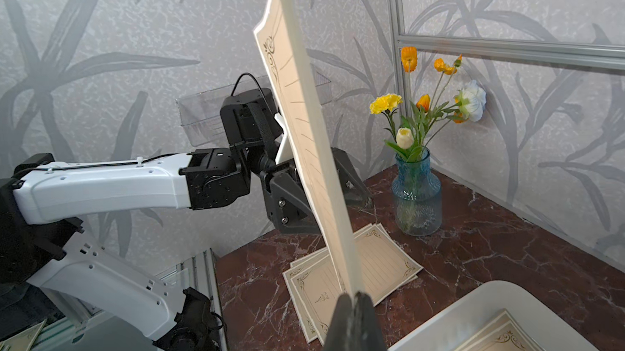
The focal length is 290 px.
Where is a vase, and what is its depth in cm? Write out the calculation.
Position in the image: (416, 185)
Edges: (412, 162), (422, 235)
Span in pixels = √((422 − 412)² + (235 − 162)²) = 74 px
True span ≈ 18.4 cm
Depth = focal length × true span / span in pixels = 290 × 18.4 / 74 = 72.1 cm
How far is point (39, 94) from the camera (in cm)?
55.7
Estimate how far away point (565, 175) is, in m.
0.634
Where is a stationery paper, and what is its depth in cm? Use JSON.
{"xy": [391, 268], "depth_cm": 65.7}
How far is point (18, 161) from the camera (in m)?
0.573
